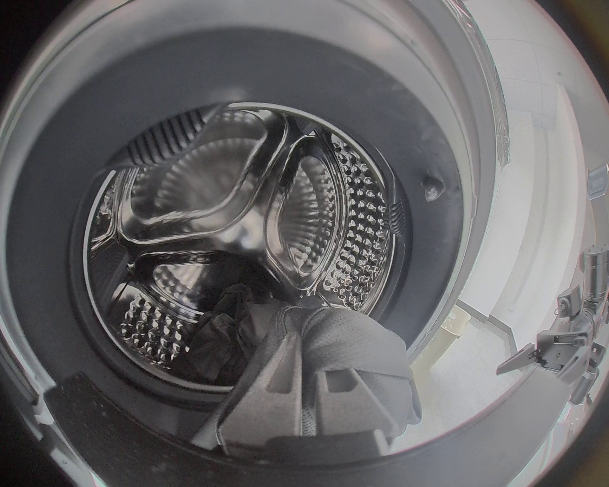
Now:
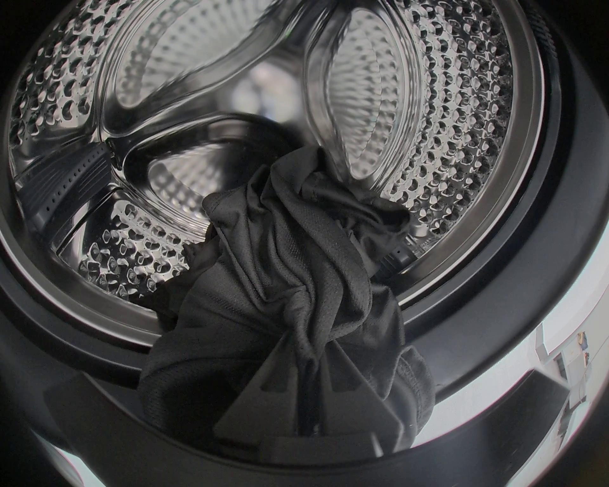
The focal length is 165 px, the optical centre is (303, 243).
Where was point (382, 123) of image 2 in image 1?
[320, 235]
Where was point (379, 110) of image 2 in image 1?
[318, 227]
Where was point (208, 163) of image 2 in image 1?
[198, 268]
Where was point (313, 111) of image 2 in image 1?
[270, 243]
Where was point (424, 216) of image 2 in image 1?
[346, 301]
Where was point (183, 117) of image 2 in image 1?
[186, 242]
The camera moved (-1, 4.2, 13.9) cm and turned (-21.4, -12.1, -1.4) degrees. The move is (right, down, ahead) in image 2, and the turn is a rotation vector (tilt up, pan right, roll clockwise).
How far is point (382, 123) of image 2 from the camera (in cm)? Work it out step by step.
In image 1: (320, 235)
Lens distortion: too large to triangulate
Depth by eye ≈ 23.4 cm
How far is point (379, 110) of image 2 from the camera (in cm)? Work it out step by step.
In image 1: (318, 227)
Lens distortion: too large to triangulate
Depth by eye ≈ 21.7 cm
